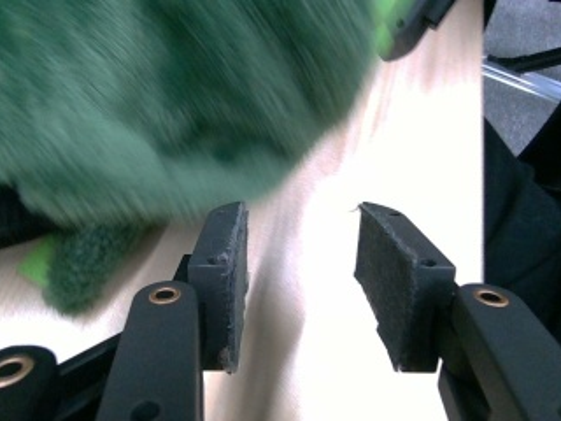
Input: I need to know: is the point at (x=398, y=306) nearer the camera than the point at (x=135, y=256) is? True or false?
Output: True.
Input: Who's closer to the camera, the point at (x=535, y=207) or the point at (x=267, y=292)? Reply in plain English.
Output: Looks like the point at (x=267, y=292).
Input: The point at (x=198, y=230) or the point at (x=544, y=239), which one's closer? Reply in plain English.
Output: The point at (x=198, y=230) is nearer the lens.
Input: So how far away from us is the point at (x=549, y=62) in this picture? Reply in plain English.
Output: The point at (x=549, y=62) sits about 126.4 cm away.
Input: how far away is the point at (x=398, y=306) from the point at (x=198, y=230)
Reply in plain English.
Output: 7.8 cm
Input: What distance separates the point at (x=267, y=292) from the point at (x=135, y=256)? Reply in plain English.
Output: That's roughly 4.7 cm.
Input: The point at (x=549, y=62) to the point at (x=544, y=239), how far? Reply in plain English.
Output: About 131.5 cm apart.
